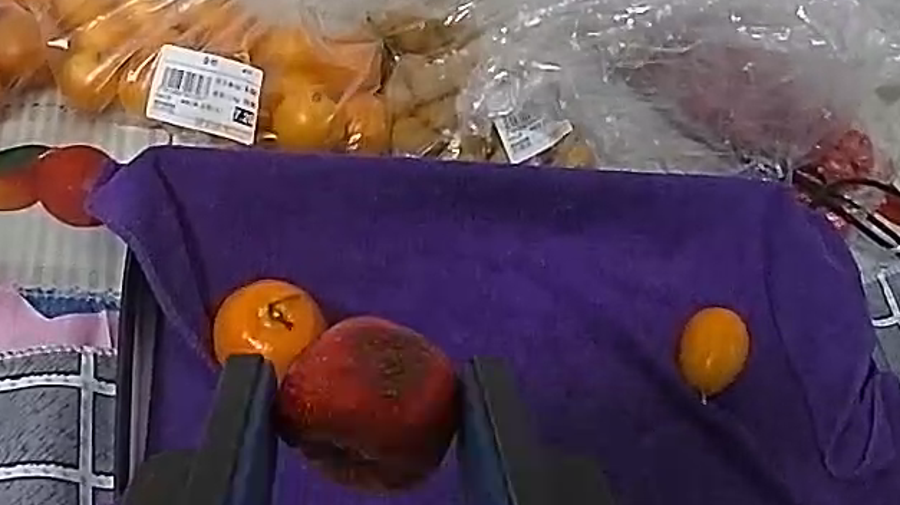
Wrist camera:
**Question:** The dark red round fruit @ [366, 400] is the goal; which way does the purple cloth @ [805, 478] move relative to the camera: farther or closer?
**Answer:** closer

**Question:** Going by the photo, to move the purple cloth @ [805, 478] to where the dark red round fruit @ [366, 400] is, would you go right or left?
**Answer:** left

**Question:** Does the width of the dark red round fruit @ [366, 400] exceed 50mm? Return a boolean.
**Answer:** False

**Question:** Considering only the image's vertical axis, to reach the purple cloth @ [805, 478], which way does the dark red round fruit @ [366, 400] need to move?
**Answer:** down

